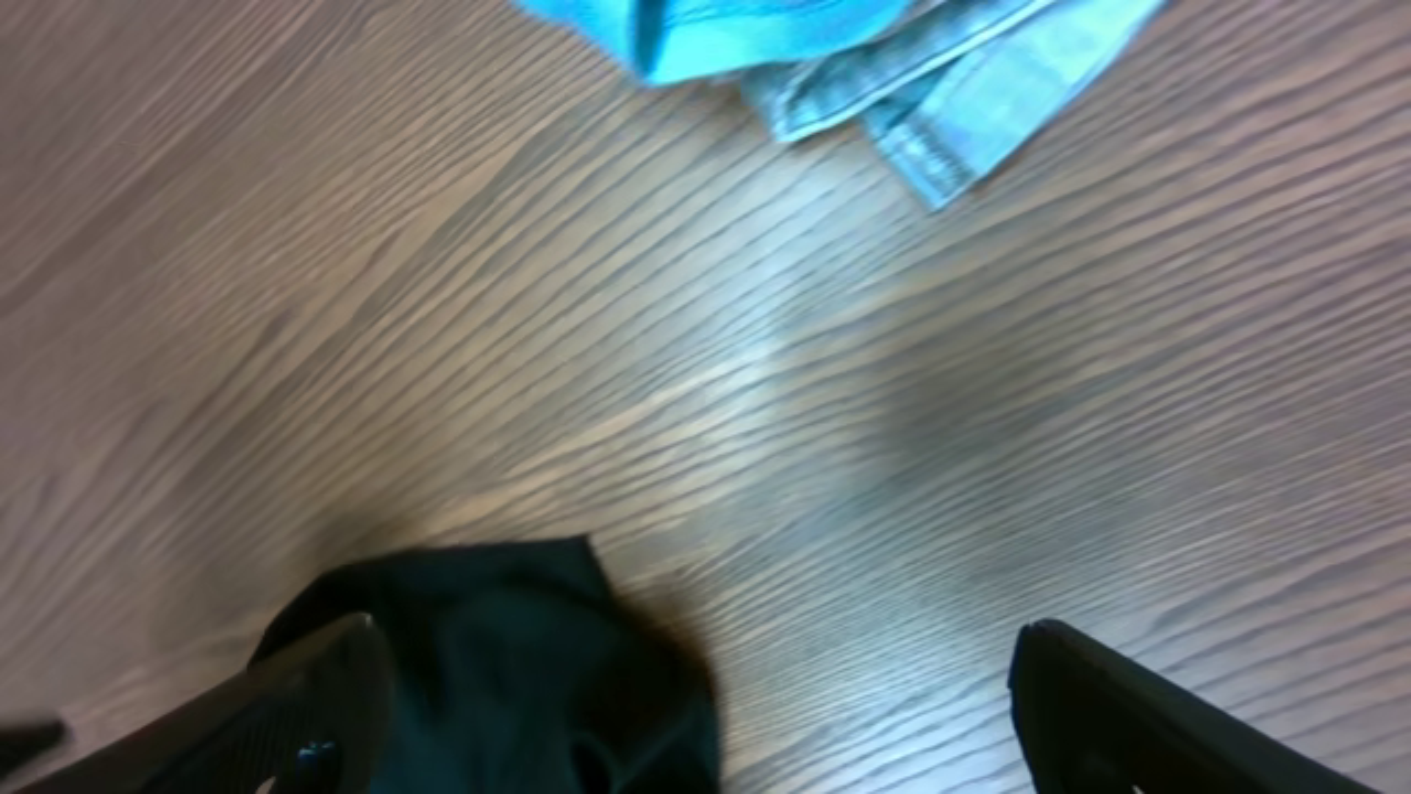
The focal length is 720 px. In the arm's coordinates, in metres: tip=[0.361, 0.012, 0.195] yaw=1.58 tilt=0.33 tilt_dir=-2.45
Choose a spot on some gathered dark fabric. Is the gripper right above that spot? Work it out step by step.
Gathered dark fabric: at (552, 702)
Where the gripper would land: (806, 394)
Gap right in the picture ≈ -0.094 m
Gap up in the picture ≈ -0.121 m
Picture right, in the arm's axes = (cos(yaw), sin(yaw)) = (cos(1.58), sin(1.58)) = (-0.009, 1.000)
Picture up, in the arm's axes = (-sin(yaw), cos(yaw)) = (-1.000, -0.009)
Move = gap right * picture right + gap up * picture up = -0.094 * (-0.009, 1.000) + (-0.121) * (-1.000, -0.009) = (0.122, -0.093) m
New position = tip + move = (0.361, 0.012) + (0.122, -0.093) = (0.483, -0.081) m
Length of the move = sqrt(0.122^2 + (-0.093)^2) = 0.153 m
Lined up (within 0.02 m)? 0.153 >= 0.02, so no
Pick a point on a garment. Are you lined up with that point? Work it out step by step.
Garment: at (953, 87)
Where the gripper would land: (806, 394)
Gap right in the picture ≈ 0.047 m
Gap up in the picture ≈ 0.110 m
Picture right, in the arm's axes = (cos(yaw), sin(yaw)) = (cos(1.58), sin(1.58)) = (-0.009, 1.000)
Picture up, in the arm's axes = (-sin(yaw), cos(yaw)) = (-1.000, -0.009)
Move = gap right * picture right + gap up * picture up = 0.047 * (-0.009, 1.000) + 0.110 * (-1.000, -0.009) = (-0.110, 0.046) m
New position = tip + move = (0.361, 0.012) + (-0.110, 0.046) = (0.251, 0.058) m
Length of the move = sqrt((-0.110)^2 + 0.046^2) = 0.119 m
Lined up (within 0.02 m)? 0.119 >= 0.02, so no
